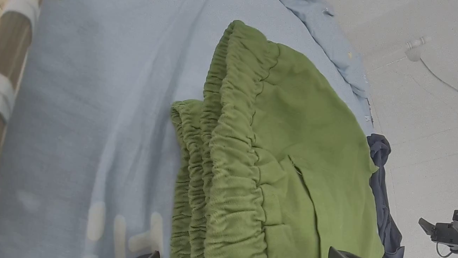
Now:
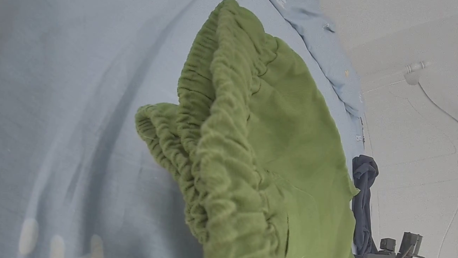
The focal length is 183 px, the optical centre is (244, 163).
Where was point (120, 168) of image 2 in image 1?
[174, 149]
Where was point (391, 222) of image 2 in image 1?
[406, 199]
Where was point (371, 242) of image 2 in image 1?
[390, 219]
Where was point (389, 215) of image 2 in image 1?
[403, 192]
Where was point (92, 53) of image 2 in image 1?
[132, 46]
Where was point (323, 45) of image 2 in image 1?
[324, 29]
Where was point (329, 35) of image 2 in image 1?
[329, 19]
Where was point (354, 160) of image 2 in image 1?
[367, 138]
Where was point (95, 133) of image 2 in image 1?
[148, 118]
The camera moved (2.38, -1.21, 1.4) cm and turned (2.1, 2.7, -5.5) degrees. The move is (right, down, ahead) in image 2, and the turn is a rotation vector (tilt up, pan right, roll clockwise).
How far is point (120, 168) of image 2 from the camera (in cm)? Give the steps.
In image 1: (174, 149)
Lens distortion: too large to triangulate
Depth by eye ≈ 9.2 cm
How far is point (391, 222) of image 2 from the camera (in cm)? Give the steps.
In image 1: (406, 199)
Lens distortion: too large to triangulate
Depth by eye ≈ 74.0 cm
